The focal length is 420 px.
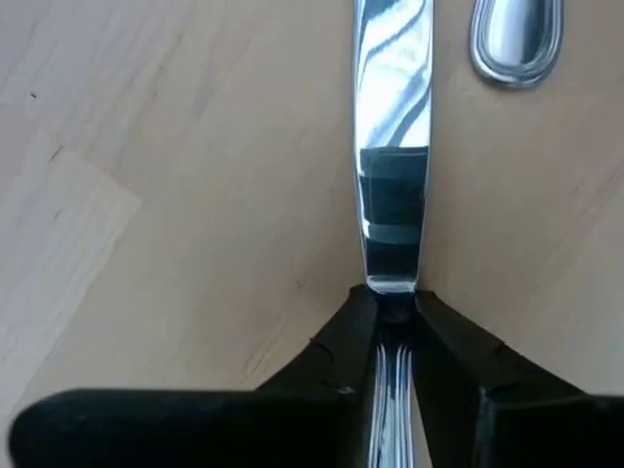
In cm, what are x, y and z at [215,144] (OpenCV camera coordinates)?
(-2.4, -2.2, 10.8)

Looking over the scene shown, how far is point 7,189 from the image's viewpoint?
0.381ft

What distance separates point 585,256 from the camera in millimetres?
100

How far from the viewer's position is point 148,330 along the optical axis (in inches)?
4.53

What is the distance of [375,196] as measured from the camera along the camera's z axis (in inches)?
3.85

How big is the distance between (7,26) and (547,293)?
0.502 feet

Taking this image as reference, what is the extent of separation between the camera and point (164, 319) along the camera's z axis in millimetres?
114

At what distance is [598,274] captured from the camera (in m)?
0.10

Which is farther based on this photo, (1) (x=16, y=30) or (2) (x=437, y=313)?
(1) (x=16, y=30)

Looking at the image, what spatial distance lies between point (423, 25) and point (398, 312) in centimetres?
6.7

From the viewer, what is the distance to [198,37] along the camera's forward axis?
0.11 meters

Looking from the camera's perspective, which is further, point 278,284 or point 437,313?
point 278,284

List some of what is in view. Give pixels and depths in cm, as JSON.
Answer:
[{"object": "worktop", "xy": [115, 195], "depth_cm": 11.3}, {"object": "knife", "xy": [393, 169], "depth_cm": 9.8}]

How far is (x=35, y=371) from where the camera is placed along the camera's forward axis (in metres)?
0.12

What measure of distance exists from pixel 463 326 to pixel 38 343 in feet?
0.37

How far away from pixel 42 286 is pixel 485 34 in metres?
0.13

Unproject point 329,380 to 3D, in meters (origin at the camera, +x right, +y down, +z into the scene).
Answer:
(0.003, 0.021, 0.061)
